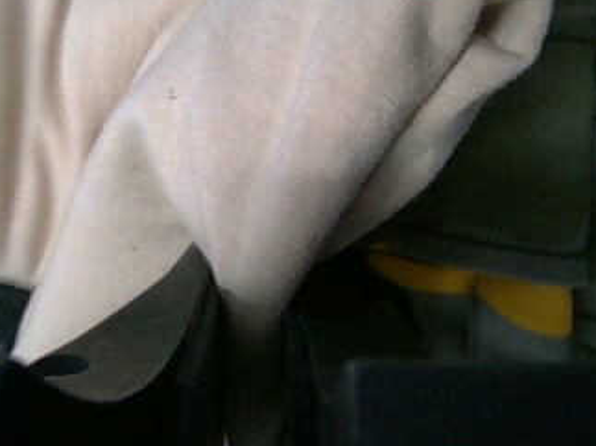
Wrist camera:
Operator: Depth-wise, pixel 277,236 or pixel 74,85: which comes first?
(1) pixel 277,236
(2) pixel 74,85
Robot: 1
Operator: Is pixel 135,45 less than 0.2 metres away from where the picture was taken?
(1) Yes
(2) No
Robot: 1
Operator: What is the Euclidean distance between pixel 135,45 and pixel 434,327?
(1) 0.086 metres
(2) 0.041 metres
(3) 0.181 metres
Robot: 1
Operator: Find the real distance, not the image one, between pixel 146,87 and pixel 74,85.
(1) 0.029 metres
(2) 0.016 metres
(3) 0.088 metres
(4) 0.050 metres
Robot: 4
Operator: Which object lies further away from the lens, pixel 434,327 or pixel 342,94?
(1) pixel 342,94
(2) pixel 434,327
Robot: 2
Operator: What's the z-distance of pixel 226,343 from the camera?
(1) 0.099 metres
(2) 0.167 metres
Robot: 1
